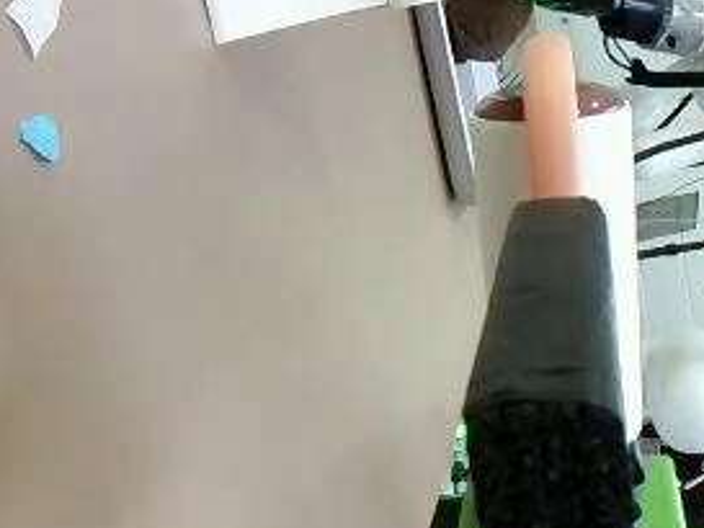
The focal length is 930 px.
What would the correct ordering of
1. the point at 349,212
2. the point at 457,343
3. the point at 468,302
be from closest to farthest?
the point at 349,212, the point at 457,343, the point at 468,302

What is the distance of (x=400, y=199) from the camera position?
0.69m

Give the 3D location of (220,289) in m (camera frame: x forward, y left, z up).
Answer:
(0.389, 0.056, -0.011)

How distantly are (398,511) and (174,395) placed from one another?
275mm

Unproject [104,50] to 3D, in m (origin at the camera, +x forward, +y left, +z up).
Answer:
(0.321, 0.090, 0.075)

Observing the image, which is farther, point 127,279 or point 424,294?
point 424,294

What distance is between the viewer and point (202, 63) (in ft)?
1.30

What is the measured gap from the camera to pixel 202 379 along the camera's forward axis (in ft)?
1.18

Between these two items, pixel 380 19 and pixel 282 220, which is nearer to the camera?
pixel 282 220

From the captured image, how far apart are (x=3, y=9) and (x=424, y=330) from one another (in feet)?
1.58

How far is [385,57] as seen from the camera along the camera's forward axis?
0.70 m

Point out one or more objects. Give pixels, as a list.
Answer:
- lint roller (596, 171)

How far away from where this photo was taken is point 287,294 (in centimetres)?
45.6

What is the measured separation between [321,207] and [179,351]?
189 millimetres

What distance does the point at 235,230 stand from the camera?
411 mm

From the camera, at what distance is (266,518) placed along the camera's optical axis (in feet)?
1.29

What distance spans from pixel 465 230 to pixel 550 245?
785 millimetres

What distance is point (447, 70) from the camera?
83.7 cm
